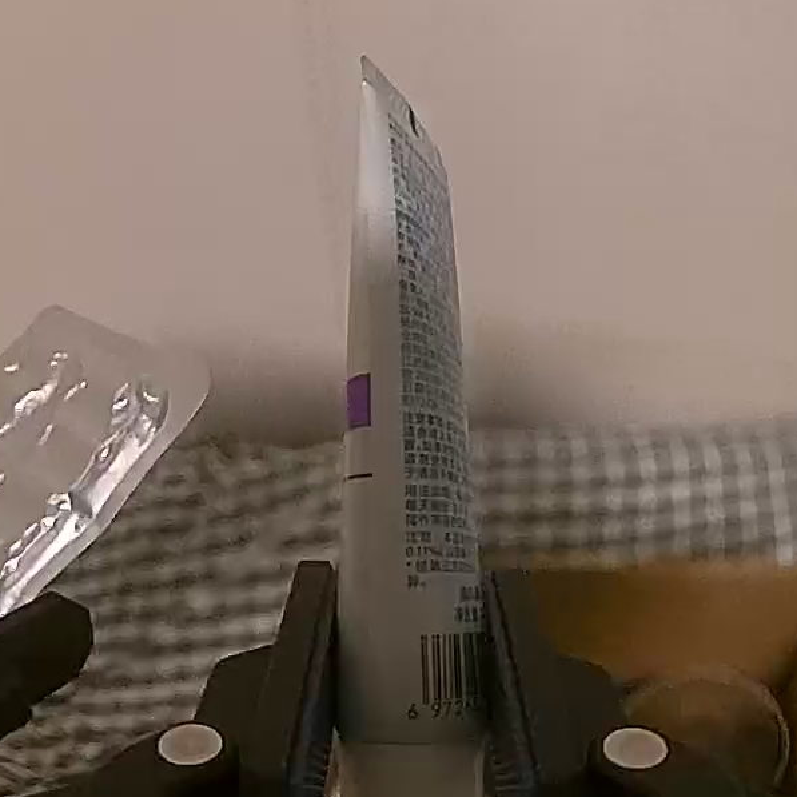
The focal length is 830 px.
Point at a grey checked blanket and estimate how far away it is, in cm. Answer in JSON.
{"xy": [168, 574], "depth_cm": 46.9}
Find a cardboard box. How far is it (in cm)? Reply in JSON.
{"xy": [769, 622], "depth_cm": 32.2}
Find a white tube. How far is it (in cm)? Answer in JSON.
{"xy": [413, 592], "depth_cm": 9.9}
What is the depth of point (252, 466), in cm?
50.8
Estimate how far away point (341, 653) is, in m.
0.10
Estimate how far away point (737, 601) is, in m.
0.32
